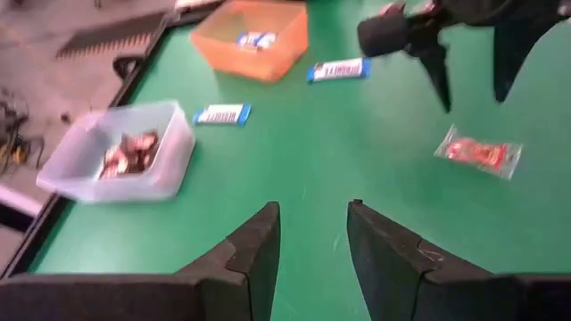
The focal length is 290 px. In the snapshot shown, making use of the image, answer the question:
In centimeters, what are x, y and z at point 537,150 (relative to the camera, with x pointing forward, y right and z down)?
(29.3, 25.6, -1.3)

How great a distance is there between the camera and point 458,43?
41.2 cm

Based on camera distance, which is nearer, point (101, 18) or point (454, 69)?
point (454, 69)

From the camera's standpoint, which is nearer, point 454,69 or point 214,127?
point 454,69

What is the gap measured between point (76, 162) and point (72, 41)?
368.1 centimetres

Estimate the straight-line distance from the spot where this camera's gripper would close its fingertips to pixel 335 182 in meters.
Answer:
0.228

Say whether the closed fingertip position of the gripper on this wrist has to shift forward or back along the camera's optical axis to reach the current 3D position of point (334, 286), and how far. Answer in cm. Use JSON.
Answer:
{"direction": "forward", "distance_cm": 16.1}

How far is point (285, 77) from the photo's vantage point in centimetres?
47.0

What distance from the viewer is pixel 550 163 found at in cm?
28.2

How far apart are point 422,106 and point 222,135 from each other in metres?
0.276

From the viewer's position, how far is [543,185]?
0.894ft

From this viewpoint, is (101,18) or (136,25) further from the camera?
(101,18)

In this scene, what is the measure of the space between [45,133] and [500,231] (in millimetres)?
2894

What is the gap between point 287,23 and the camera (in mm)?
492

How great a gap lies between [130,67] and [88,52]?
2983mm

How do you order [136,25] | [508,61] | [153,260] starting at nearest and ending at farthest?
1. [508,61]
2. [153,260]
3. [136,25]

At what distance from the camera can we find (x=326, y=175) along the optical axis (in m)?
0.342

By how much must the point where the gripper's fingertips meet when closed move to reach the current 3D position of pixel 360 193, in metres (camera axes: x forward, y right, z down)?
(0.208, 0.070, 0.014)

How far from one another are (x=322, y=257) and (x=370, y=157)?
0.425 ft

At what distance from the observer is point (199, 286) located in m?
0.035

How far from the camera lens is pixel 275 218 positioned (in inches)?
3.54

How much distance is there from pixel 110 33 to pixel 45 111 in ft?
3.652

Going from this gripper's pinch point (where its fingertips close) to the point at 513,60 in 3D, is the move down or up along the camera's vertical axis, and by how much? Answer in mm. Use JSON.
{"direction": "up", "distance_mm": 106}

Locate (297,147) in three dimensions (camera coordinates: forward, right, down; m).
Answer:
(0.378, 0.012, -0.021)

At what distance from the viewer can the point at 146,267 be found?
33.4 centimetres

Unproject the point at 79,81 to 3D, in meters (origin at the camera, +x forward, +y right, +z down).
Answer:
(2.571, -1.872, -0.736)

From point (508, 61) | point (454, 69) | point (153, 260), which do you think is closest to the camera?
point (508, 61)
